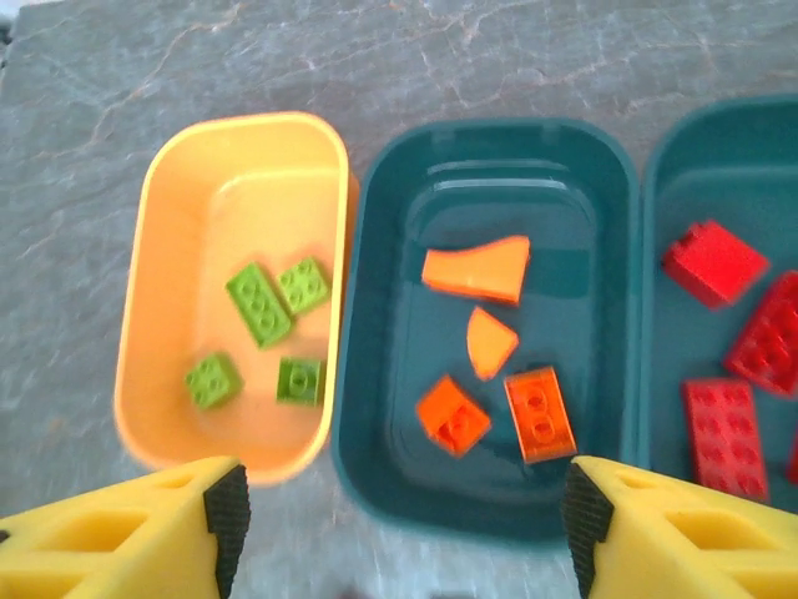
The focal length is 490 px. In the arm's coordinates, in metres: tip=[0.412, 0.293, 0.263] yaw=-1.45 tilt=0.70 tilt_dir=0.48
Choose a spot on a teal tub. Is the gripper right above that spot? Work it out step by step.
Teal tub: pixel (374, 411)
Spot straight below the gripper: (510, 417)
Error right in the image ~ -0.088 m
Error up in the image ~ 0.004 m
Image right, in the arm's axes = (cos(yaw), sin(yaw)) = (cos(-1.45), sin(-1.45)) = (0.121, -0.993)
Image up, in the arm's axes = (-sin(yaw), cos(yaw)) = (0.993, 0.121)
Move = error right * image right + error up * image up = -0.088 * (0.121, -0.993) + 0.004 * (0.993, 0.121) = (-0.007, 0.088) m
Goal = tip + move = (0.412, 0.293) + (-0.007, 0.088) = (0.405, 0.381) m
Distance to move = sqrt((-0.007)**2 + 0.088**2) = 0.088 m
Lined up (within 0.02 m)? 0.088 >= 0.02, so no
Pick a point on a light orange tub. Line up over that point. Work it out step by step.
Light orange tub: pixel (139, 312)
Spot straight below the gripper: (510, 417)
Error right in the image ~ -0.254 m
Error up in the image ~ 0.072 m
Image right, in the arm's axes = (cos(yaw), sin(yaw)) = (cos(-1.45), sin(-1.45)) = (0.121, -0.993)
Image up, in the arm's axes = (-sin(yaw), cos(yaw)) = (0.993, 0.121)
Move = error right * image right + error up * image up = -0.254 * (0.121, -0.993) + 0.072 * (0.993, 0.121) = (0.041, 0.261) m
Goal = tip + move = (0.412, 0.293) + (0.041, 0.261) = (0.453, 0.554) m
Distance to move = sqrt(0.041**2 + 0.261**2) = 0.264 m
Lined up before the move (within 0.02 m)? 0.264 >= 0.02, so no
